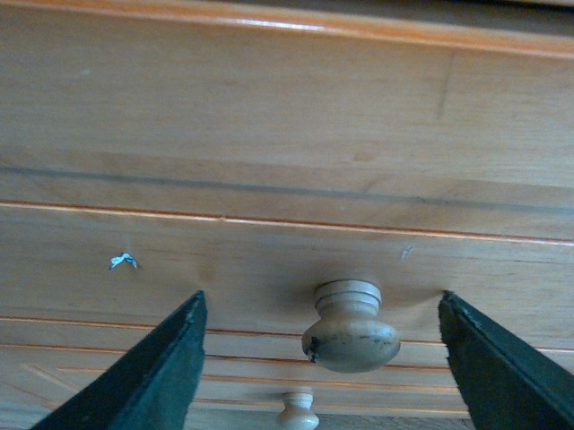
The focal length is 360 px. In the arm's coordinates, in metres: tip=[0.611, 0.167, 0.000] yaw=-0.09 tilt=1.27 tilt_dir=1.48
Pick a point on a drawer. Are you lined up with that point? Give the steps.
Drawer: at (234, 270)
Spot straight below the gripper: (315, 298)
Error right in the image ≈ -0.022 m
Error up in the image ≈ 0.000 m
Image right, in the arm's axes = (cos(yaw), sin(yaw)) = (cos(-0.09), sin(-0.09)) = (0.996, -0.090)
Image up, in the arm's axes = (-sin(yaw), cos(yaw)) = (0.090, 0.996)
Move = error right × image right + error up × image up = -0.022 × (0.996, -0.090) + 0.000 × (0.090, 0.996) = (-0.022, 0.002) m
Goal = tip + move = (0.611, 0.167) + (-0.022, 0.002) = (0.589, 0.169) m
Length of the move = √((-0.022)² + 0.002²) = 0.022 m
Lined up (within 0.02 m)? 0.022 ≥ 0.02, so no
